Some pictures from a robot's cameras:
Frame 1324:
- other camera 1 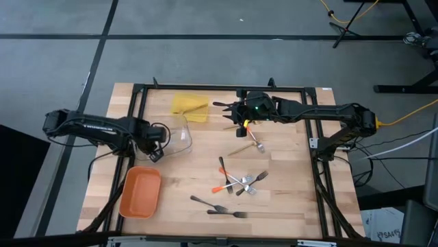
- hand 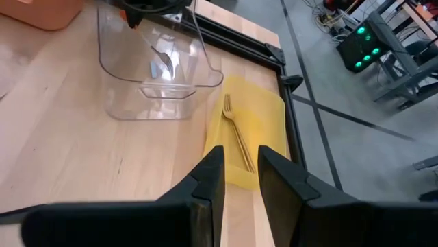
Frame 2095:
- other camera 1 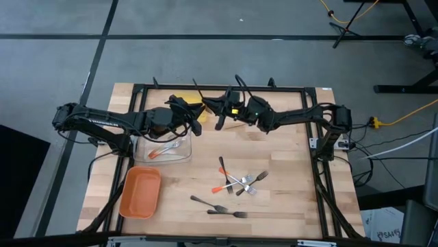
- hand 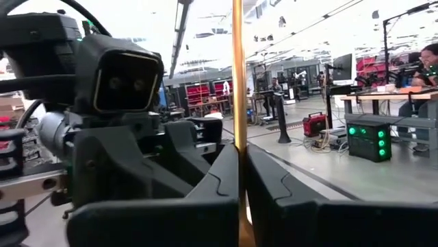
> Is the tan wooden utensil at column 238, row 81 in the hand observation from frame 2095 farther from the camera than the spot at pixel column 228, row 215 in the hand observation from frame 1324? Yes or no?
No
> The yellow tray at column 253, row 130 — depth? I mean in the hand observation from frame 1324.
45.2 cm
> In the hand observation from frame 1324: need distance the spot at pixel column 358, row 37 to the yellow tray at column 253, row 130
336.1 cm
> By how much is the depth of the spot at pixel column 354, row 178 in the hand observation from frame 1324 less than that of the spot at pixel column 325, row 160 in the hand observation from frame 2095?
136.6 cm
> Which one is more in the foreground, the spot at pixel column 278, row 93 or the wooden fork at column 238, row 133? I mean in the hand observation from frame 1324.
The wooden fork at column 238, row 133
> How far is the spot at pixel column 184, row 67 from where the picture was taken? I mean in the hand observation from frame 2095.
542.0 cm
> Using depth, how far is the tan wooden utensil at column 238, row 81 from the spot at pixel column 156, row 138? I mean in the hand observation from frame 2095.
9.3 cm
